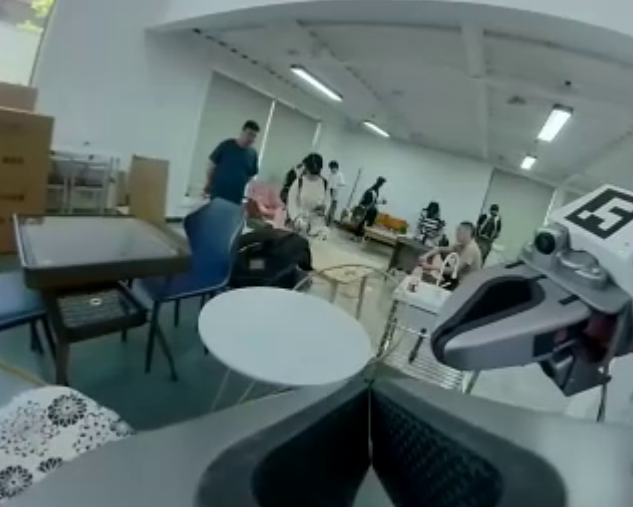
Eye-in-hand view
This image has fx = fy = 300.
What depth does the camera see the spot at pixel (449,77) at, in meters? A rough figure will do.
3.08 m
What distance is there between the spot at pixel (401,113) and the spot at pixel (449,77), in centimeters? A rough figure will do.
140 cm
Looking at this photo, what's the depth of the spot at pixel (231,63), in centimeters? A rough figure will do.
463 cm
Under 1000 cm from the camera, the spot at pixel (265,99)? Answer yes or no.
Yes
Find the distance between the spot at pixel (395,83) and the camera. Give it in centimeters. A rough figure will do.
389 cm
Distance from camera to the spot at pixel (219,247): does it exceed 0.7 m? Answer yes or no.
Yes
